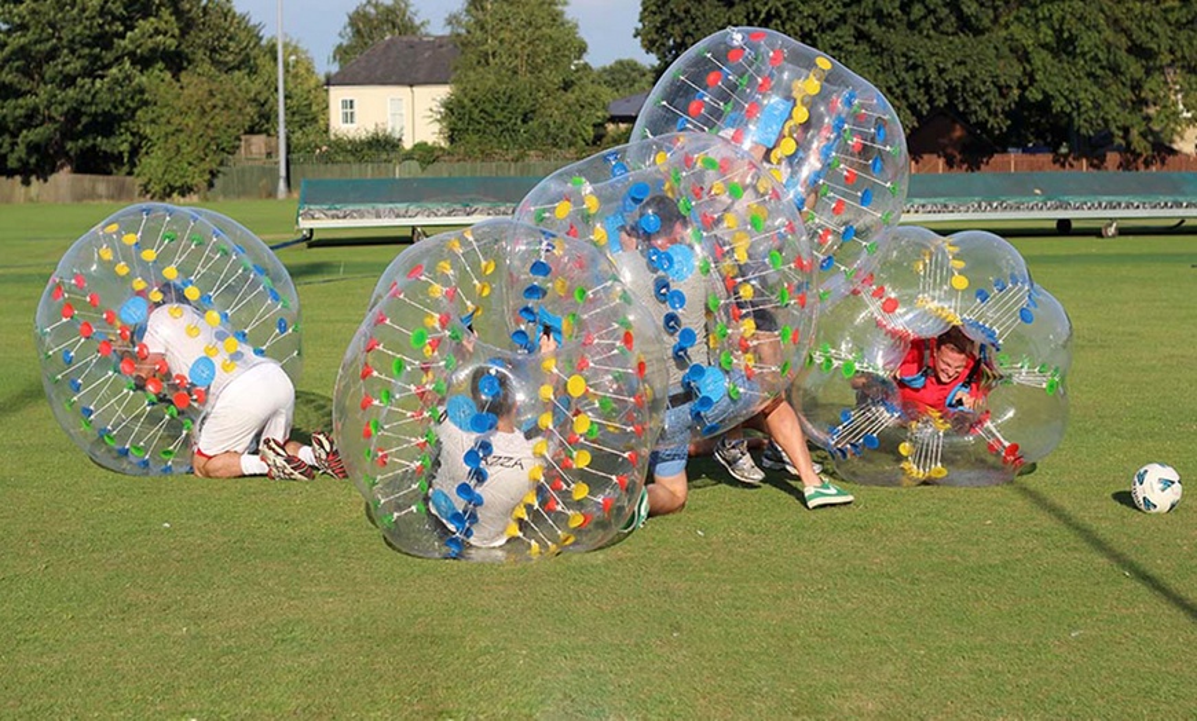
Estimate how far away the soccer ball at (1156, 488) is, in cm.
624.6
